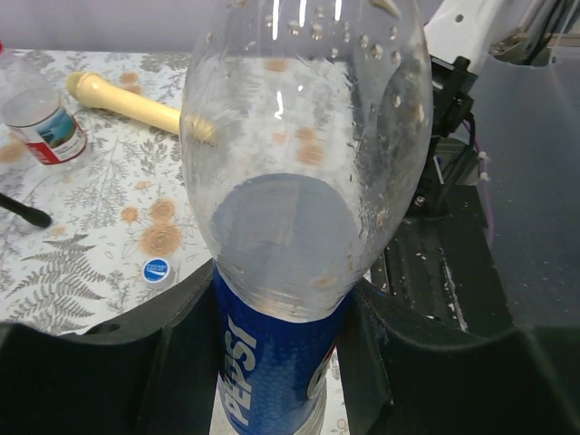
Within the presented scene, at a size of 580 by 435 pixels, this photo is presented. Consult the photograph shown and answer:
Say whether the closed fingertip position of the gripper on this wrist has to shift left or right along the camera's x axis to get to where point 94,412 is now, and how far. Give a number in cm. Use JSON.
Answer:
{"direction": "left", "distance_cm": 2.6}

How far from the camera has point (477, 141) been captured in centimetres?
50.3

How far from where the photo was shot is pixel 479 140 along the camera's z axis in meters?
0.51

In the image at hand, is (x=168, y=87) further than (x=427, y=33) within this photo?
Yes

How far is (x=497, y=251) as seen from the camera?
1.328 feet

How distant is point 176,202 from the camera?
433 millimetres

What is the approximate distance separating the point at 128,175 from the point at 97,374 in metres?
0.45

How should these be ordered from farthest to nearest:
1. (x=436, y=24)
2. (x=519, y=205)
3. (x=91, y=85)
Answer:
(x=91, y=85) → (x=519, y=205) → (x=436, y=24)

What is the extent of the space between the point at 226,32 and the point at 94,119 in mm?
529

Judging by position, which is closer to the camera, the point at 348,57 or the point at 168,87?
the point at 348,57

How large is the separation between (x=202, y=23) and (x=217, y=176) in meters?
0.65

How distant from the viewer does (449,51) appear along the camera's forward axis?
1.103 ft

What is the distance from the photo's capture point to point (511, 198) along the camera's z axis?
0.45m

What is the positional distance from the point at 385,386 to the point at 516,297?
0.38 m

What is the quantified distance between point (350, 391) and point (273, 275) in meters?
0.05

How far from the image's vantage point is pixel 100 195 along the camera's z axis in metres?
0.44

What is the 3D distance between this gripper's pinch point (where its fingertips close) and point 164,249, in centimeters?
28.0

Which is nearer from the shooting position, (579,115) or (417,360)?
(417,360)

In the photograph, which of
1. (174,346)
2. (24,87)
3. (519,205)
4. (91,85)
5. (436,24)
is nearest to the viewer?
(174,346)

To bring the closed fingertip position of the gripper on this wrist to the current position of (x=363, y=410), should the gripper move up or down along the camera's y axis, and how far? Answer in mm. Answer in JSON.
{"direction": "down", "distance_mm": 28}

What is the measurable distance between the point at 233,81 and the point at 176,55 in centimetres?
61.9

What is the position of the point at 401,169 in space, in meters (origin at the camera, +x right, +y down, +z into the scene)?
(0.026, -0.011, 0.076)

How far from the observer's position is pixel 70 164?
0.45 meters

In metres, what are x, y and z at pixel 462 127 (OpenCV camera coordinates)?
(0.259, -0.134, 0.507)

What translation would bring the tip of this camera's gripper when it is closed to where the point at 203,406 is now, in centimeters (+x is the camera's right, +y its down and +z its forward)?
(-2.2, 3.6, -4.6)

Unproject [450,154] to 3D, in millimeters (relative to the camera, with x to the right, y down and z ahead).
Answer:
(232, -92, 488)

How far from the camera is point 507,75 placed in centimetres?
59.4
